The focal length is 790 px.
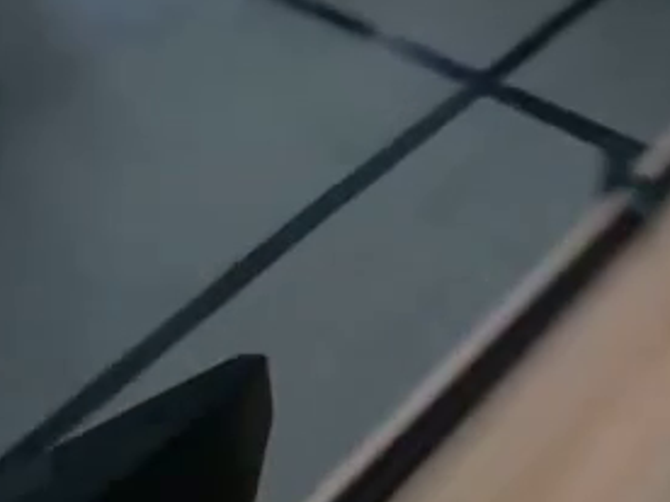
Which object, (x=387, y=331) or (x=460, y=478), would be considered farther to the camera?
(x=387, y=331)

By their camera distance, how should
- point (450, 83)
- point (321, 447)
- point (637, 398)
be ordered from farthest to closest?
point (450, 83) > point (321, 447) > point (637, 398)

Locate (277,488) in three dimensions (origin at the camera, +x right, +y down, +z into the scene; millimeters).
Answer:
(-91, 401, 1358)

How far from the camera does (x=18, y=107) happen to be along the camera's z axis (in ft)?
7.70

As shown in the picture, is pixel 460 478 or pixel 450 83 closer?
pixel 460 478

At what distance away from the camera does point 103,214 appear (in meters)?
1.94

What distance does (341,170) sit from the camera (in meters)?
1.83

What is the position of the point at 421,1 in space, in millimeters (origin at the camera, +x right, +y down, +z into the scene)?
(247, -709, 2225)

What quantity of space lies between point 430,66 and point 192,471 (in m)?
1.99

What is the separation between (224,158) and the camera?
6.439ft

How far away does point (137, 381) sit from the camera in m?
1.60

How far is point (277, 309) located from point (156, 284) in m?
0.28

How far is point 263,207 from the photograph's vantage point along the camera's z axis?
5.947 ft

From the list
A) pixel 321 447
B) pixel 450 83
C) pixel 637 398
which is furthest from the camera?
pixel 450 83

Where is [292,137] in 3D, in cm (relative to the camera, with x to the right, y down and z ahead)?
(-9.6, -27.6, 195.6)

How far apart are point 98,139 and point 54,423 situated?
843mm

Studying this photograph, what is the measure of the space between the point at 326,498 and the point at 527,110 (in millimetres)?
1496

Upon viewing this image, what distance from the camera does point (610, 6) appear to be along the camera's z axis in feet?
6.54

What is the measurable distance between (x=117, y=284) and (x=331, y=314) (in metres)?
0.49

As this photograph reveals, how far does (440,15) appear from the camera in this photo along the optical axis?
7.065 ft

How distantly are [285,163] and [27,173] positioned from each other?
2.245 ft

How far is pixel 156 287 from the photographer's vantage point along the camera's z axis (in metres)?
1.73
